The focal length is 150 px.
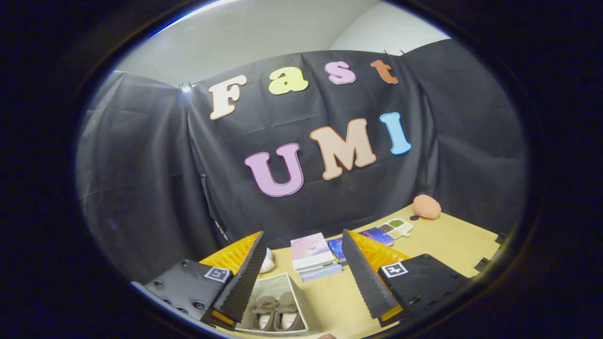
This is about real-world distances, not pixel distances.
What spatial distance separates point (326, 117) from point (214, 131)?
0.672 m

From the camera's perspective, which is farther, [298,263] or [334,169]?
[334,169]

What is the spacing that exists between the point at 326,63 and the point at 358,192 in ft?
3.183

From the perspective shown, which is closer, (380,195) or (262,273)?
(262,273)

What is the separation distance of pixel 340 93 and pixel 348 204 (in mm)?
775

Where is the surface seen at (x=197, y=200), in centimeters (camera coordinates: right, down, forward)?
(-60.3, 16.0, 71.0)

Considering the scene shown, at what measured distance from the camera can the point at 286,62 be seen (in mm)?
732

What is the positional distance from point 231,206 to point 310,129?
702 mm

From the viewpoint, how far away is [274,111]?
79.5 centimetres

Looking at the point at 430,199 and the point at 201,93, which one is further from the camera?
the point at 201,93

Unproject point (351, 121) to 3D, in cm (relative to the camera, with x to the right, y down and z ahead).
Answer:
(26.4, -35.8, 81.1)

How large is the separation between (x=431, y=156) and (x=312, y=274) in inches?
43.42

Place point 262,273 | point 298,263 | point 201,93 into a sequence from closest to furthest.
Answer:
point 298,263 → point 262,273 → point 201,93

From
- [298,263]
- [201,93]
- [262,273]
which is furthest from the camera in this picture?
[201,93]

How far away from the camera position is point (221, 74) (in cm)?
72.8

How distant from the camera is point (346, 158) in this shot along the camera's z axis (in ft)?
2.781

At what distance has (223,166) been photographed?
0.824 meters

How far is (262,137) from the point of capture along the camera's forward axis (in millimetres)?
818

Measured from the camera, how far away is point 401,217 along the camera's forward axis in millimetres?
721

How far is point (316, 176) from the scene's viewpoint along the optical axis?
0.862 m

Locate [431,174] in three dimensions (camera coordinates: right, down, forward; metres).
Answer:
(0.906, -0.005, 0.839)

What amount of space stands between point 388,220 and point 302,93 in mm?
970

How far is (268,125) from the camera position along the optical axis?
80.8 cm
